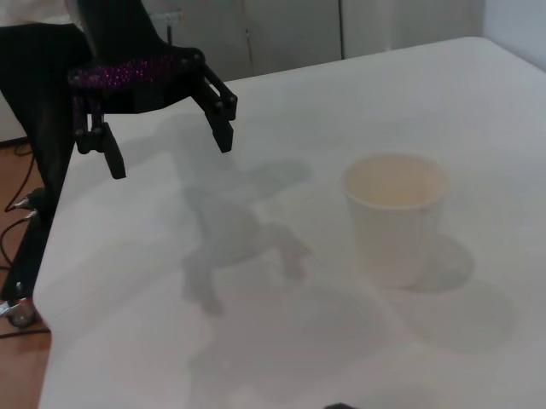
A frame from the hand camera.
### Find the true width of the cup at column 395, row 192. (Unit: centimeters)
6.2cm

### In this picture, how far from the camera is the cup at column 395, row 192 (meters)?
0.407m

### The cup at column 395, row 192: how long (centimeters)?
10.1cm

